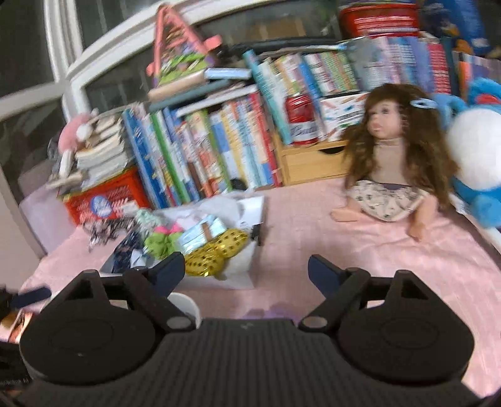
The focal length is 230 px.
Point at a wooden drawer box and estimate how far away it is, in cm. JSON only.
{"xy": [322, 160], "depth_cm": 50.5}
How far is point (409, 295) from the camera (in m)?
0.069
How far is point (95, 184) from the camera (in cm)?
56.9
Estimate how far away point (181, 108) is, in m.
0.521
